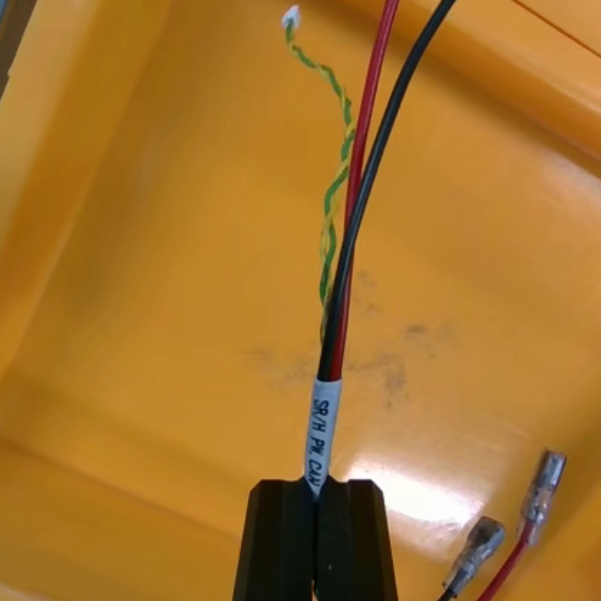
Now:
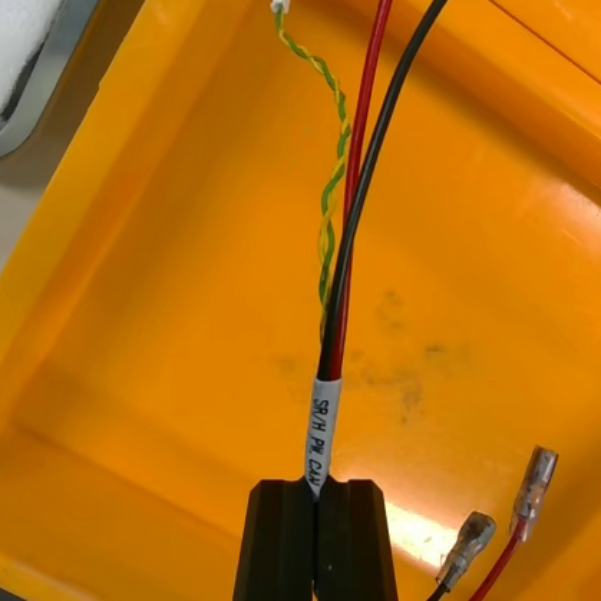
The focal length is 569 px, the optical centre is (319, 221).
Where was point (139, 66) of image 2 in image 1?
[49, 50]
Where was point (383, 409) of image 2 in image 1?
[366, 395]
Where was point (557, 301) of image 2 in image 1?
[540, 271]
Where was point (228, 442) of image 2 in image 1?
[208, 439]
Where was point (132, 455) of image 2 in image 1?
[110, 458]
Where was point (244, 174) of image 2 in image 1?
[196, 159]
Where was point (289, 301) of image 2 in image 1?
[256, 290]
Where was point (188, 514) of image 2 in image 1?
[174, 514]
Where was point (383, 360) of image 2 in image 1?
[361, 345]
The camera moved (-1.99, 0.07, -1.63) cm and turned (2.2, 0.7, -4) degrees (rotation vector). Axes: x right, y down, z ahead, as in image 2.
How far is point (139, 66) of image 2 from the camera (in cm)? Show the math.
In image 1: (49, 50)
Lens distortion: small
Without the rotation = (49, 50) rotated by (-2.2, -0.7, 4) degrees = (55, 54)
Disparity in x = 55 − 139 = -84 px
Pixels from centre = 55 − 319 = -264 px
Depth = (focal length × move right − pixels from centre × move ahead) ÷ disparity = (569 × (-1.99) − (-264) × (-1.63)) ÷ (-84) = (-1132.31 − 430.32) ÷ (-84) = -1562.63 ÷ (-84) = 18.6 cm
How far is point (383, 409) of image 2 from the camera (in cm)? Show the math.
In image 1: (366, 395)
Lens distortion: small
Without the rotation = (366, 395) rotated by (-2.2, -0.7, 4) degrees = (346, 422)
Disparity in x = 346 − 383 = -37 px
Pixels from centre = 346 − 319 = 27 px
Depth = (focal length × move right − pixels from centre × move ahead) ÷ disparity = (569 × (-1.99) − 27 × (-1.63)) ÷ (-37) = (-1132.31 − (-44.01)) ÷ (-37) = -1088.3 ÷ (-37) = 29.4 cm
